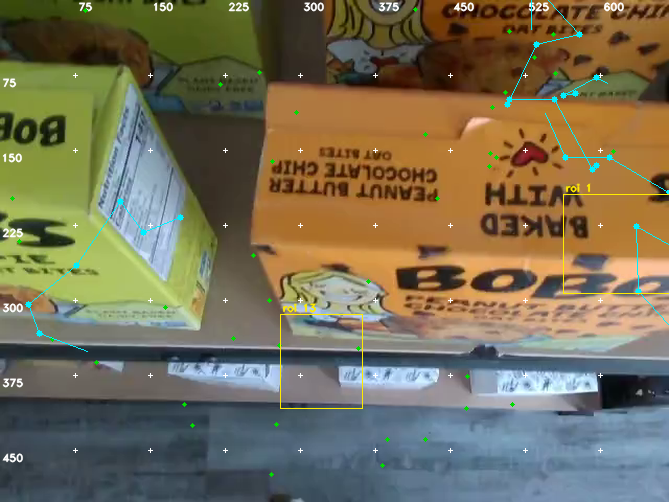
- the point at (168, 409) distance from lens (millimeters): 1012
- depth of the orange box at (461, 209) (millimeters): 172
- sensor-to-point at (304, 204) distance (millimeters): 171
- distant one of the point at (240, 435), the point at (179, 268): point at (240, 435)
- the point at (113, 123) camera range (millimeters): 181
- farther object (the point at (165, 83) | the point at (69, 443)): point at (69, 443)
